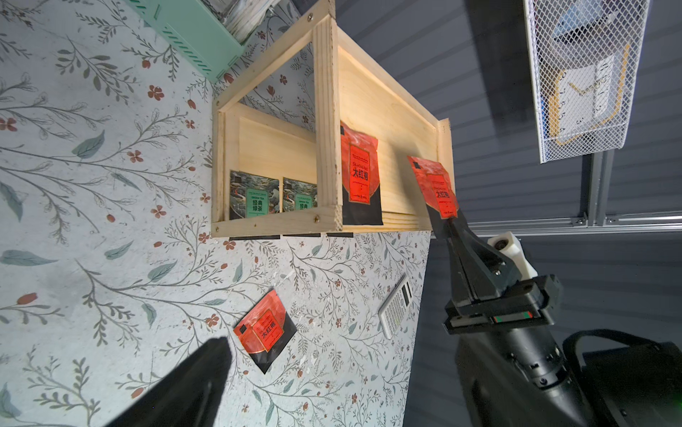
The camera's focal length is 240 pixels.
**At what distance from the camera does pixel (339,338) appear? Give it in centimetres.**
approx. 49.9 cm

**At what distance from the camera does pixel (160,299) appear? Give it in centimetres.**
approx. 28.1 cm

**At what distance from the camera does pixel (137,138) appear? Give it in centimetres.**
approx. 27.7 cm

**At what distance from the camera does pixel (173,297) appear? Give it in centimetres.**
approx. 29.0 cm

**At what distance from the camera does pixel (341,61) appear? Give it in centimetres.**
approx. 22.9 cm

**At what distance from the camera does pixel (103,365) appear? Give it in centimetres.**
approx. 24.1 cm

